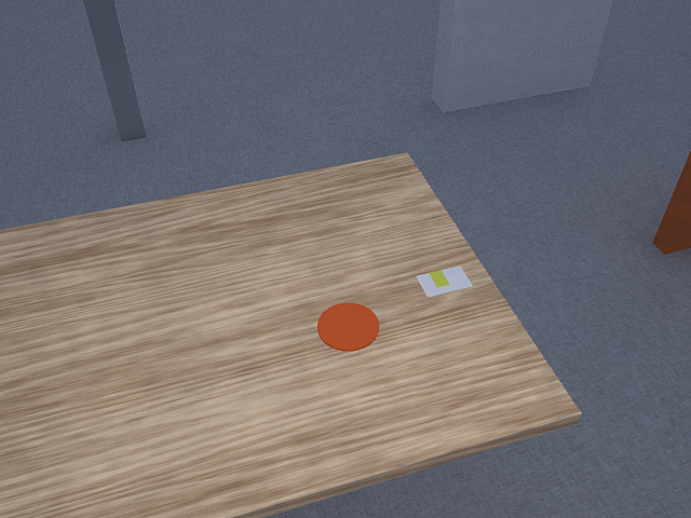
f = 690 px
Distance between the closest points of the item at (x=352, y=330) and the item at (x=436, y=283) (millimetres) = 101
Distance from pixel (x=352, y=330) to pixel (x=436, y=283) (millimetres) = 185
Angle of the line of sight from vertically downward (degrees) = 46
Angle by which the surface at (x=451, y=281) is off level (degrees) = 0
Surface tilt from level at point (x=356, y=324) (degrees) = 0
